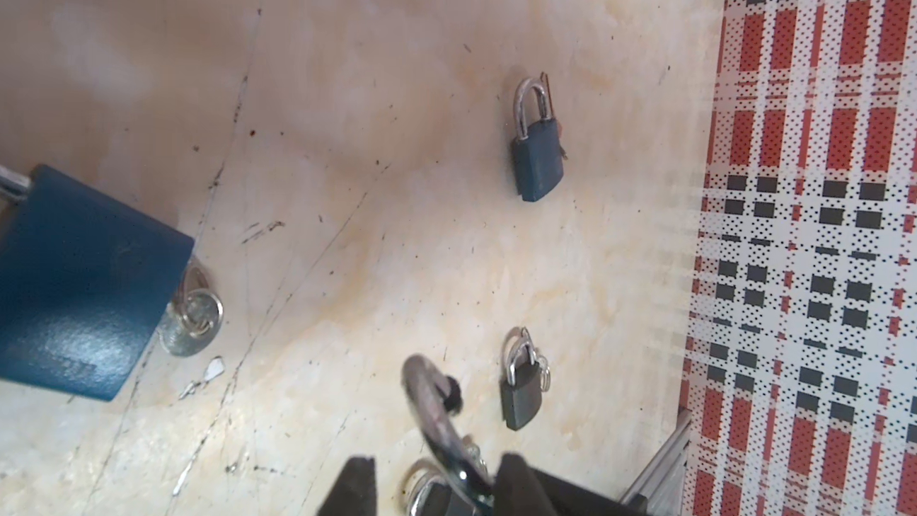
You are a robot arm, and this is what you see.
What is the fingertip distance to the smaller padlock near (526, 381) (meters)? roughly 0.212 m
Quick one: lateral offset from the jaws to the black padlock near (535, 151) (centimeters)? Maybe 6.0 cm right.
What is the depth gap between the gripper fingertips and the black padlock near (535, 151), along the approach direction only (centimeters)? 19.3 cm from the fingertips.
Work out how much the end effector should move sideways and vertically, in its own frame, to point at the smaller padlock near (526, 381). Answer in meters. Shift 0.059 m right and 0.130 m down.
